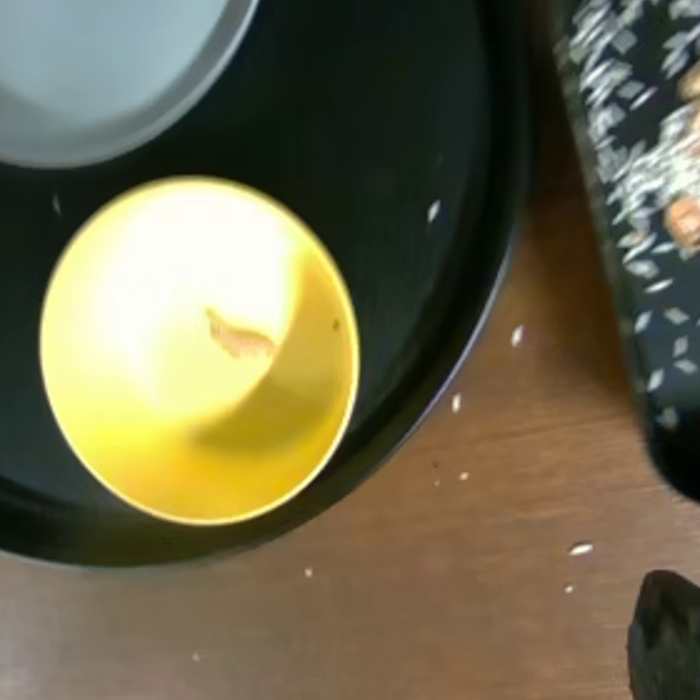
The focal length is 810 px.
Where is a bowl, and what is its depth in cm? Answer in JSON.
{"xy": [198, 323], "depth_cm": 32.7}
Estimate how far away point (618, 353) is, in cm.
29.2
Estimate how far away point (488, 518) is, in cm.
31.1
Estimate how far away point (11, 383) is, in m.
0.362
